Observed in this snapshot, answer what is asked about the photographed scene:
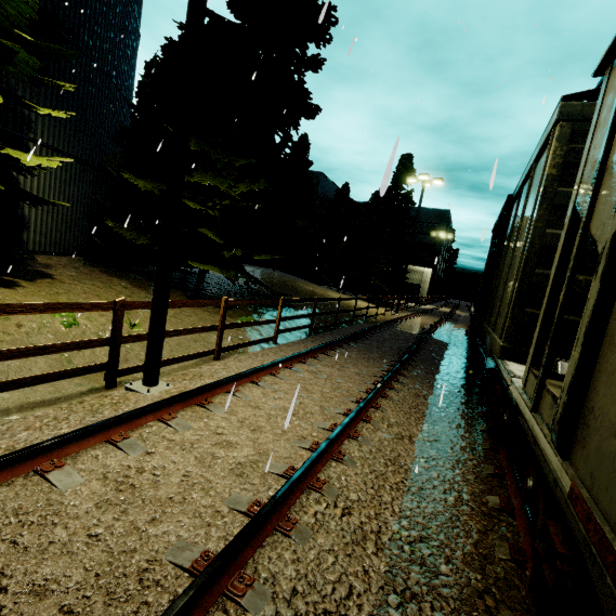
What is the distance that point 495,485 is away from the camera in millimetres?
4256

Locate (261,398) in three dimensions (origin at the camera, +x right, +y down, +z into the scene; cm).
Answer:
(-76, 150, 565)

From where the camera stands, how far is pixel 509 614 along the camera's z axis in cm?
249

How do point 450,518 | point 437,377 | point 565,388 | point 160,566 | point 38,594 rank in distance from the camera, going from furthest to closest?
point 437,377 → point 450,518 → point 160,566 → point 38,594 → point 565,388

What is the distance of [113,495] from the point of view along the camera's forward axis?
9.80ft

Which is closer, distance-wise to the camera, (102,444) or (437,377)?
(102,444)

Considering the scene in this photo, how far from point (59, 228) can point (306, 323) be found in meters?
8.62

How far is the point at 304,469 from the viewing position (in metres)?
3.49

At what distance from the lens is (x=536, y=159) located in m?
5.72

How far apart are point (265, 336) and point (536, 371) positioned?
7.92 metres

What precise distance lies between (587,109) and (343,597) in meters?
5.85

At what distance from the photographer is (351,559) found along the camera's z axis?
2.82 m

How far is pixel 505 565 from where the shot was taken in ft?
9.72

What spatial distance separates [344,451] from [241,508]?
1.71 metres

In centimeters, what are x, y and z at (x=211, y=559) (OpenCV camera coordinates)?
(-69, 180, 244)

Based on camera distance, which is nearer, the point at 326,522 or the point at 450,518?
the point at 326,522

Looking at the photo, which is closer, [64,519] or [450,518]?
[64,519]

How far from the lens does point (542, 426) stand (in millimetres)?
2363

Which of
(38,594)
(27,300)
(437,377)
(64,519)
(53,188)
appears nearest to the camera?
(38,594)

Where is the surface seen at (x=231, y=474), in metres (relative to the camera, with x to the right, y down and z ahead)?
(-0.80, 1.73, 3.56)

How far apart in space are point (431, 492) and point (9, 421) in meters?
4.94

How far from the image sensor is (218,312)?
10.7 meters

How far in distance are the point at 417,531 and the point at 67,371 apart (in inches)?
188
